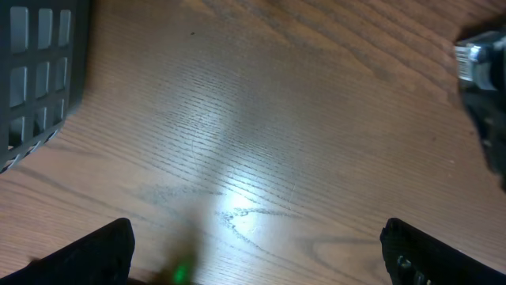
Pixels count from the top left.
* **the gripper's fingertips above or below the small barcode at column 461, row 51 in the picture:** Below
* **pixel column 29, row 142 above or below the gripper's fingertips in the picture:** Above
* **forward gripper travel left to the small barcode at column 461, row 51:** 18.3 centimetres
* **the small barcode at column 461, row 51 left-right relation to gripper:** Right
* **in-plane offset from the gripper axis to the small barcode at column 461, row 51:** Right by 19.5 centimetres, up by 4.5 centimetres
